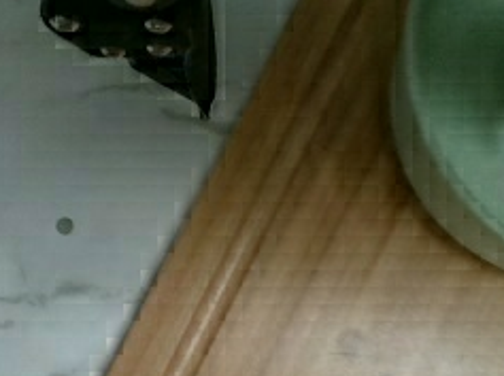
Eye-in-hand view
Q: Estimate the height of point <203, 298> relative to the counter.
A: Its height is 0.6 inches.
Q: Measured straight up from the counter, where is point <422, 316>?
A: It's 0.7 inches up.
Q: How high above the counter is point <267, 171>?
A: It's 0.6 inches up.
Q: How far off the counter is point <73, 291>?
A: Its height is 0.0 inches.
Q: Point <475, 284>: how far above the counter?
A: Its height is 0.7 inches.
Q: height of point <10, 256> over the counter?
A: Its height is 0.0 inches.
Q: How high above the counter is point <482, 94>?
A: Its height is 0.8 inches.
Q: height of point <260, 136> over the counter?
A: It's 0.6 inches up.
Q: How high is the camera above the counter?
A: The camera is at 8.9 inches.
